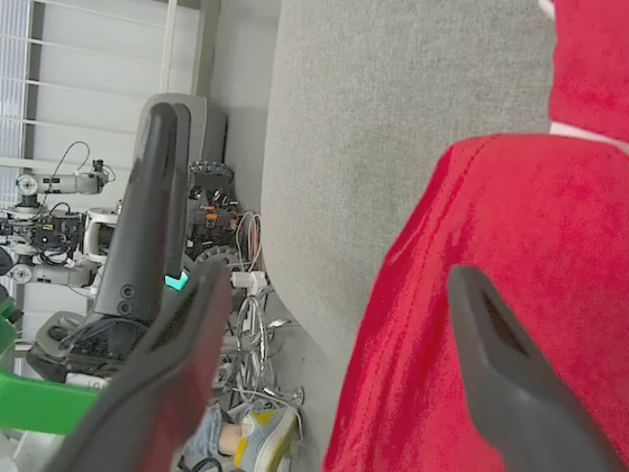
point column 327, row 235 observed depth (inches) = 13.7
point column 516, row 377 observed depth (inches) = 3.1
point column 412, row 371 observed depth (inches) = 7.2
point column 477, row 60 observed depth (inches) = 8.3
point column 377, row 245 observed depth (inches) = 11.3
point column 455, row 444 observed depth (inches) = 6.9
